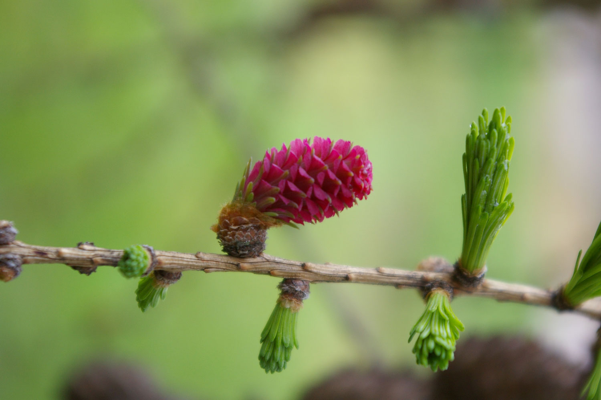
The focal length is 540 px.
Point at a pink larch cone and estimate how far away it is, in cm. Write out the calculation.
Pixel: (293, 191)
Opposite edges: (215, 231), (365, 152)
Apparent size = sqrt((365 - 215)^2 + (231 - 152)^2) = 170 px
Real size: about 1.8 cm
Distance = focal length * real size / apparent size = 540 * 1.8 / 170 = 5.7 cm
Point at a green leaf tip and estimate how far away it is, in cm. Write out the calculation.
Pixel: (485, 185)
Opposite edges: (474, 271), (496, 108)
Apparent size = sqrt((496 - 474)^2 + (271 - 108)^2) = 164 px
Real size: about 1.7 cm
Distance = focal length * real size / apparent size = 540 * 1.7 / 164 = 5.6 cm
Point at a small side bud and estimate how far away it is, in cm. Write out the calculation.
Pixel: (283, 326)
Opposite edges: (269, 372), (297, 279)
Apparent size = sqrt((297 - 269)^2 + (372 - 279)^2) = 97 px
Real size: about 1.1 cm
Distance = focal length * real size / apparent size = 540 * 1.1 / 97 = 6.1 cm
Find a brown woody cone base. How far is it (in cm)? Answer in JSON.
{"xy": [243, 229], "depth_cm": 5.7}
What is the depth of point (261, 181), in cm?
5.6
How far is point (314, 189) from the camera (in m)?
0.054
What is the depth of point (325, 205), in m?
0.055
